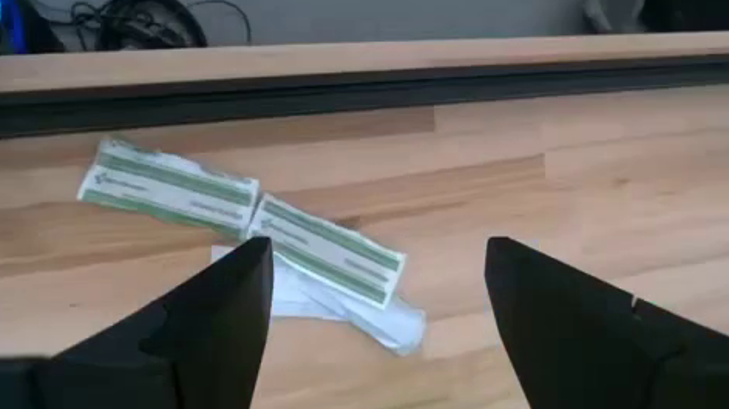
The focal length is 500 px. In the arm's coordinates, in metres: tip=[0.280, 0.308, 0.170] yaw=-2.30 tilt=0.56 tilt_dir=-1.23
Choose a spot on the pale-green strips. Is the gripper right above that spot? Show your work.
Pale-green strips: pixel (240, 209)
Going straight down, the gripper lands at: (267, 252)
Offset right in the picture: about -0.016 m
Offset up in the picture: about 0.023 m
Picture right, in the arm's axes = (cos(yaw), sin(yaw)) = (cos(-2.30), sin(-2.30)) = (-0.666, -0.746)
Picture up, in the arm's axes = (-sin(yaw), cos(yaw)) = (0.746, -0.666)
Move = offset right * picture right + offset up * picture up = -0.016 * (-0.666, -0.746) + 0.023 * (0.746, -0.666) = (0.028, -0.003) m
Target = tip + move = (0.280, 0.308) + (0.028, -0.003) = (0.308, 0.305) m
Distance to move = sqrt(0.028^2 + (-0.003)^2) = 0.028 m
Lined up (within 0.02 m)? 0.028 >= 0.02, so no
